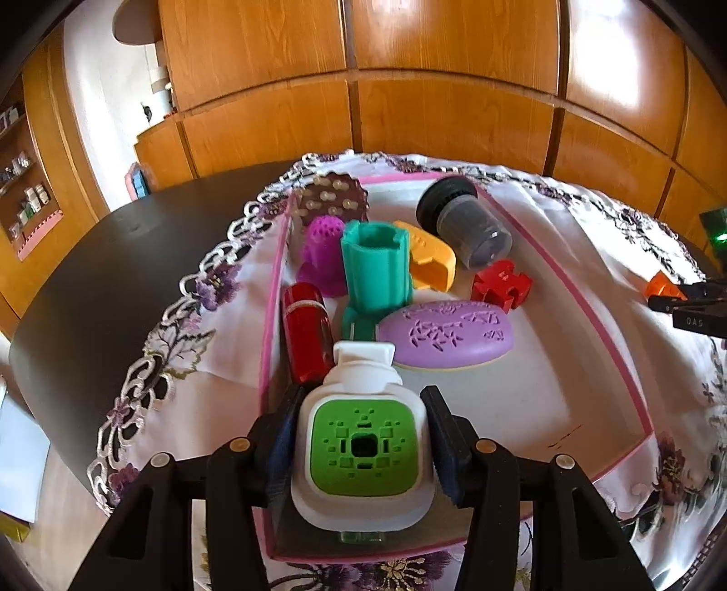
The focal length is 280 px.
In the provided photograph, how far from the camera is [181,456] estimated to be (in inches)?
4.78

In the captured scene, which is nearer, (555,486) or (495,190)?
(555,486)

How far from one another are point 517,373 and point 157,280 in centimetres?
33.4

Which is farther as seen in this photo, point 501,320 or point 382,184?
point 382,184

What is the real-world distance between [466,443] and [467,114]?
1.701 ft

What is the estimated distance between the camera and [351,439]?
0.084m

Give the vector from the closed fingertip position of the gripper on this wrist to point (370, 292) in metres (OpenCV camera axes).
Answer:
(0.005, -0.049, 0.024)

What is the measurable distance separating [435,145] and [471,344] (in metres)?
0.454

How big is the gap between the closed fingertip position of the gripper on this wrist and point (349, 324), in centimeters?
4.5

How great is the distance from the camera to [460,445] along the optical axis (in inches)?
2.94

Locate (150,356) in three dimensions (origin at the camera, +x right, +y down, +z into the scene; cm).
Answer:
(-16.8, 3.1, 17.4)

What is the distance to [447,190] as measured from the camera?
0.191m

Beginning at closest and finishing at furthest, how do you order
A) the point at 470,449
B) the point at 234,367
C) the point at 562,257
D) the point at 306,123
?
the point at 470,449
the point at 234,367
the point at 562,257
the point at 306,123

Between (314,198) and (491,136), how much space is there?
404 mm

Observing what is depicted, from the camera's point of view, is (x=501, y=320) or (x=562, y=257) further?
(x=562, y=257)

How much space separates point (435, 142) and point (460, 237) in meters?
0.366

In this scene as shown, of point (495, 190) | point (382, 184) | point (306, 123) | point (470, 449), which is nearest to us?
point (470, 449)

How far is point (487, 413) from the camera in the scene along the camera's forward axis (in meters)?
0.129

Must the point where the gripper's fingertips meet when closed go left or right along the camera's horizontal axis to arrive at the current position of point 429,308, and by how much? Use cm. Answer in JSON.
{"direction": "right", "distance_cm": 3.6}

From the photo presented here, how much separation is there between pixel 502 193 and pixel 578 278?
167 mm

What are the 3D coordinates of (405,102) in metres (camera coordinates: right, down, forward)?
(0.076, -0.373, 0.377)

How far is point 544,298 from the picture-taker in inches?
6.80

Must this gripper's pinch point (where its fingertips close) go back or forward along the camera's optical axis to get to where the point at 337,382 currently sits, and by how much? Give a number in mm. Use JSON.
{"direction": "back", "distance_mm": 28}

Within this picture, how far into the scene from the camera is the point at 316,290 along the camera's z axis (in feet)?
0.556

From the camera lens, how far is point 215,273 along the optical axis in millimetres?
232

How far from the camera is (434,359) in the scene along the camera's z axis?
128mm

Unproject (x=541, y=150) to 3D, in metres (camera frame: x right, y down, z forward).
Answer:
(0.348, -0.322, 0.384)
